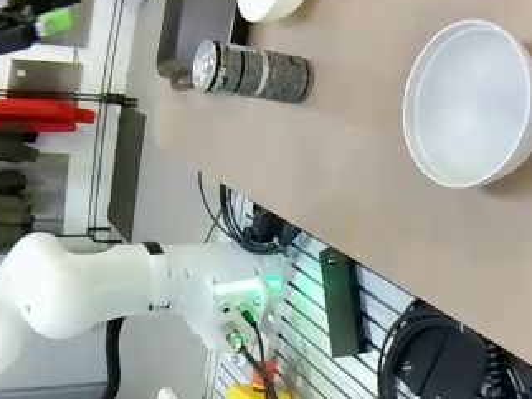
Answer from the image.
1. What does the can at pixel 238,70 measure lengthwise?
The real-world length of the can at pixel 238,70 comes to approximately 12.4 centimetres.
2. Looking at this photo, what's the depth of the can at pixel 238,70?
The depth of the can at pixel 238,70 is 57.0 centimetres.
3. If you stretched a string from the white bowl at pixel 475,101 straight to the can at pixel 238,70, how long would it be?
The distance from the white bowl at pixel 475,101 to the can at pixel 238,70 is 25.3 centimetres.
